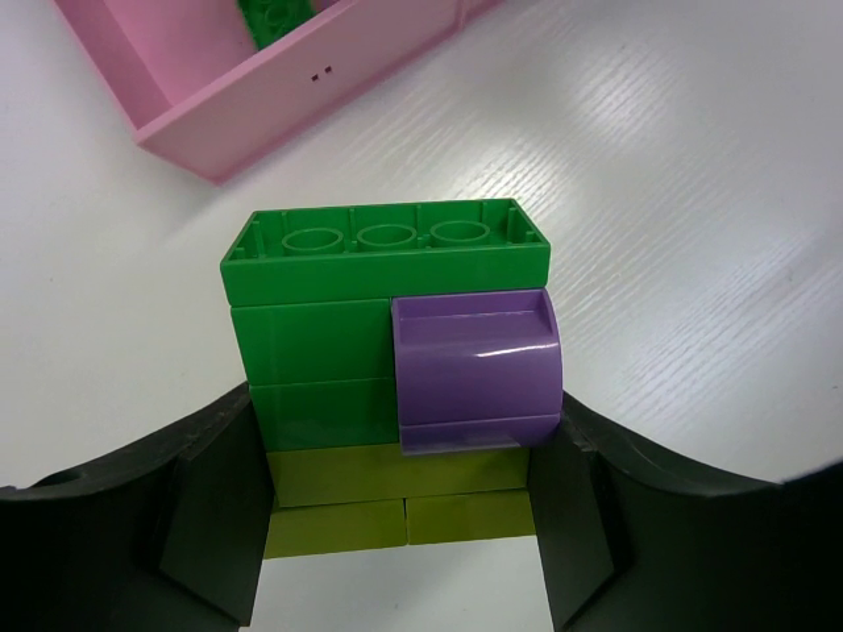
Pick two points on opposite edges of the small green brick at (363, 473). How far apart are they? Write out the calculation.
Real size ≈ 6.1 cm
Edges: (273, 480), (527, 461)
Apparent size = √((527 - 273)² + (480 - 461)²) = 255 px
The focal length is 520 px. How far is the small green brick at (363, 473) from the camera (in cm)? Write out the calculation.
Depth = focal length × real size / apparent size = 520 × 6.1 / 255 = 12.4 cm
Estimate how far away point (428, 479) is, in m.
0.13
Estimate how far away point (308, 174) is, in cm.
26.1
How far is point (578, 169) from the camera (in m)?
0.26
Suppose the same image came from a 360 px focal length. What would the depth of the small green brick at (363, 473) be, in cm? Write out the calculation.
Depth = focal length × real size / apparent size = 360 × 6.1 / 255 = 8.6 cm
